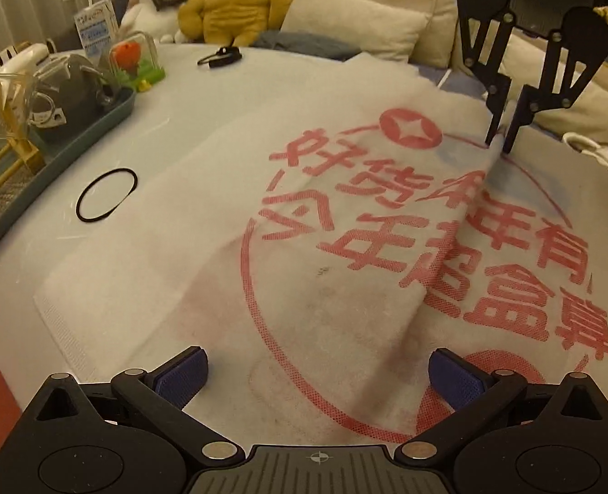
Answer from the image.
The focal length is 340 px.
Say which is more distant from the camera: the plush toy at <233, 1> or the white non-woven shopping bag at <365, 238>. Format: JSON
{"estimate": "plush toy"}
What's the distance to the dark green tray at <47, 147> from the camera position? In mm, please. Format: JSON
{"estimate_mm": 269}
Who's closer to the camera, point <508, 365> or point <456, 126>? Format: JSON
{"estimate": "point <508, 365>"}
